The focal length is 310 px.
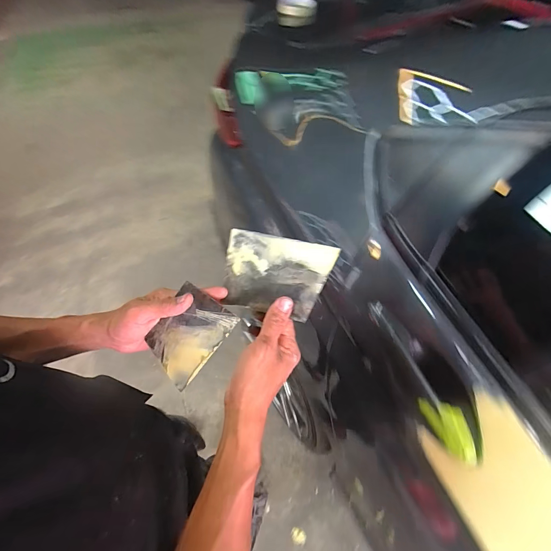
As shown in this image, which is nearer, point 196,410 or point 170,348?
point 170,348

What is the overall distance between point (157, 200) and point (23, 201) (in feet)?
2.766

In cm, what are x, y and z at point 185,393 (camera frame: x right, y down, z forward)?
(-39.3, 51.6, 135.1)

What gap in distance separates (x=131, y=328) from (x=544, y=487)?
541 mm

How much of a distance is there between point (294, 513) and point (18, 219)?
2097mm

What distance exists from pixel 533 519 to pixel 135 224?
1900mm

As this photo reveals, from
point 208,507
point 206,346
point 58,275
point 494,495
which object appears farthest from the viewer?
point 58,275

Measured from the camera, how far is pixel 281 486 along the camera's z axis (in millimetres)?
1164

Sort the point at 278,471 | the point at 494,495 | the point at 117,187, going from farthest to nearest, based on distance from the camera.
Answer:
the point at 117,187 → the point at 278,471 → the point at 494,495

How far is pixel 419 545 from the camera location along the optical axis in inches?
37.52

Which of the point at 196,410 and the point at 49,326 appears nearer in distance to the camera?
the point at 49,326

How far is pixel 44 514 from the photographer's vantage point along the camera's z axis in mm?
193

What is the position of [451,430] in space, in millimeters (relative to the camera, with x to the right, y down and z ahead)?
(243, 214, 426)

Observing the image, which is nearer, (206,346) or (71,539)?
(71,539)

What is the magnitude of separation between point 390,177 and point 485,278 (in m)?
0.316

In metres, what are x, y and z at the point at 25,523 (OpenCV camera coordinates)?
(-0.146, 0.145, 0.181)

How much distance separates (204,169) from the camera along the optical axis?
68.73 inches

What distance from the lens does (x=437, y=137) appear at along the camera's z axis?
0.435 meters

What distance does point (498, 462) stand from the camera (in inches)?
16.13

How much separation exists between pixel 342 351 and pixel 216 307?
44.0 centimetres

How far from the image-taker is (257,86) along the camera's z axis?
1559 mm

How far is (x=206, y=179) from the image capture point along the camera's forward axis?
1.721 metres

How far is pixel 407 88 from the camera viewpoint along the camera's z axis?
22.11 inches
